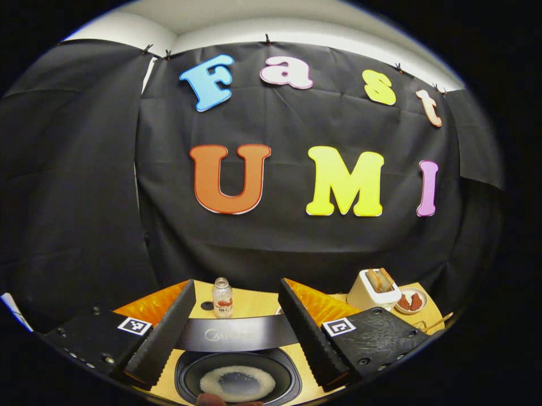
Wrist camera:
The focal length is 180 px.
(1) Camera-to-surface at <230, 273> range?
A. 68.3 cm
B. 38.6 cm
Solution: A
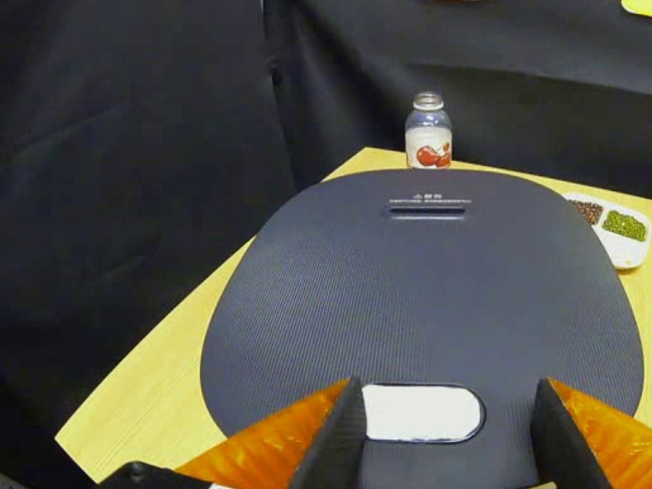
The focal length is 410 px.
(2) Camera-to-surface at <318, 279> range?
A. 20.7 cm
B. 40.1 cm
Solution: A
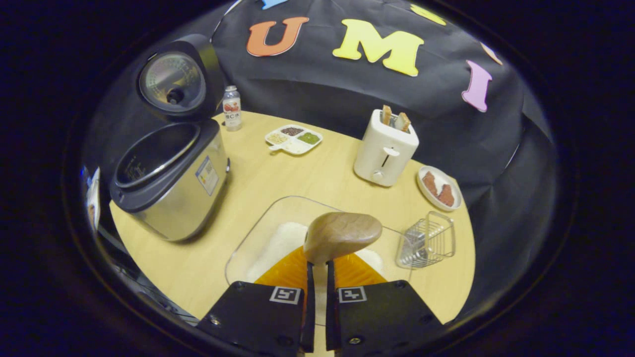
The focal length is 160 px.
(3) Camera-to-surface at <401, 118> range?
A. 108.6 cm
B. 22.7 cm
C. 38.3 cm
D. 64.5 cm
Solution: C
